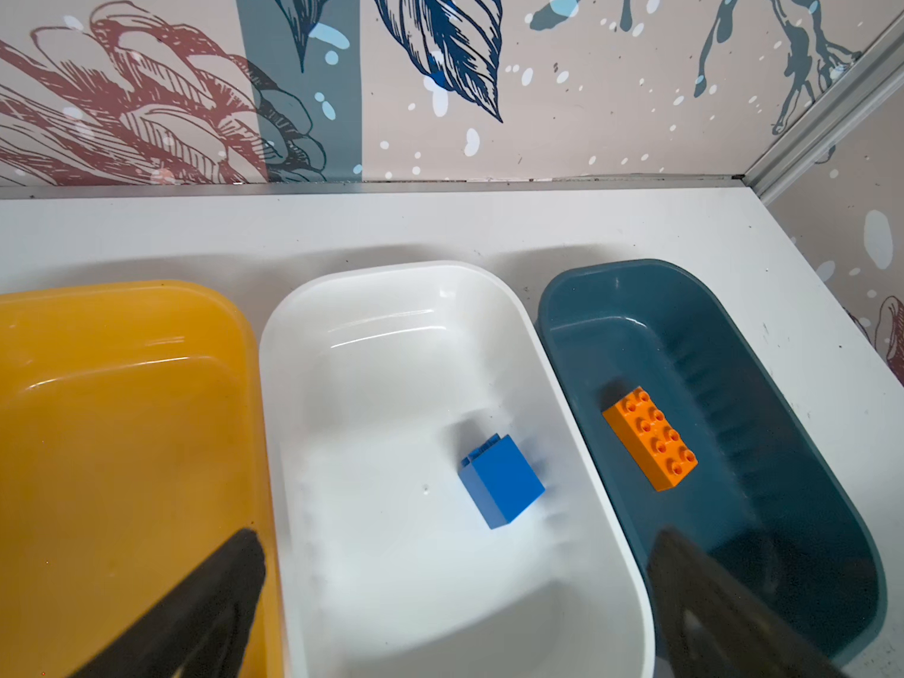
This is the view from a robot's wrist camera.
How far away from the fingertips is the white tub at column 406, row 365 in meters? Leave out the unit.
0.203

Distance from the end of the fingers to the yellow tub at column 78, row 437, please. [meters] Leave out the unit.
0.250

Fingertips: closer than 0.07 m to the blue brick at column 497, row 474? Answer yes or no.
no

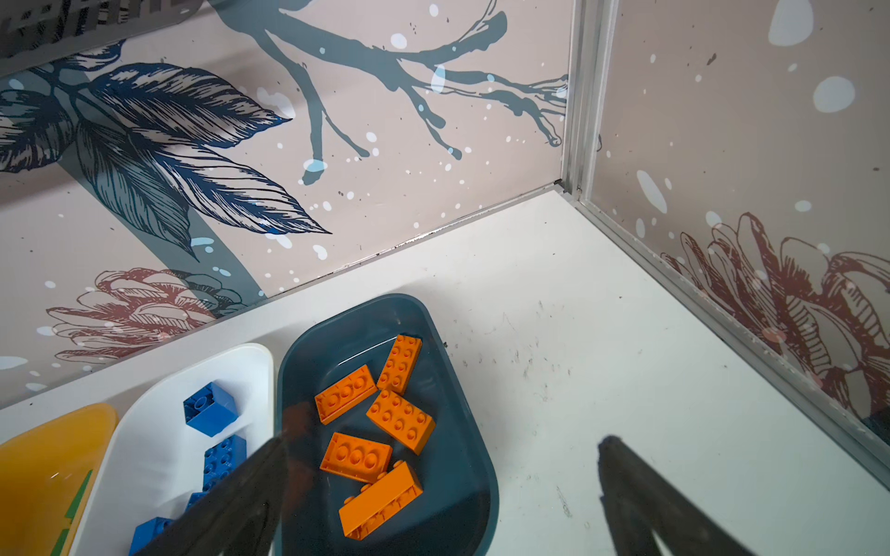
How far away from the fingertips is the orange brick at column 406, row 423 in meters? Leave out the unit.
0.230

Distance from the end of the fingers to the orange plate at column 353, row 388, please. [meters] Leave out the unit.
0.281

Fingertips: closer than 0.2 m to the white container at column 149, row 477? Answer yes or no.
no

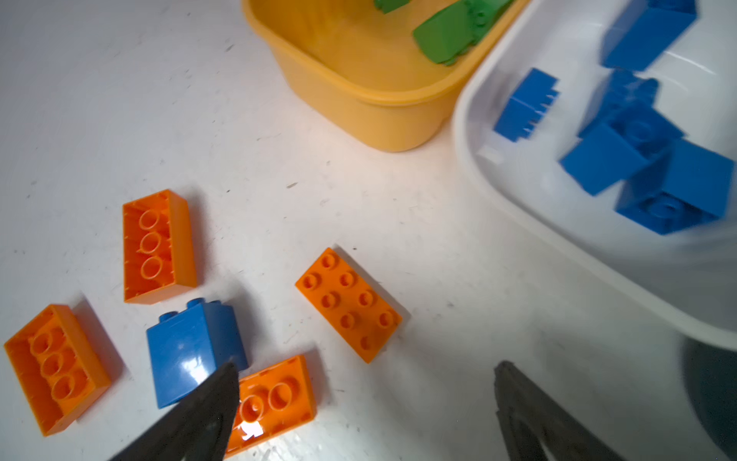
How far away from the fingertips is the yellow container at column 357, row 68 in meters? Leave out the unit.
0.223

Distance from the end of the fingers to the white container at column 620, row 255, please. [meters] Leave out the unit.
0.179

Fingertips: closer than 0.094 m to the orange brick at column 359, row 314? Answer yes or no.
yes

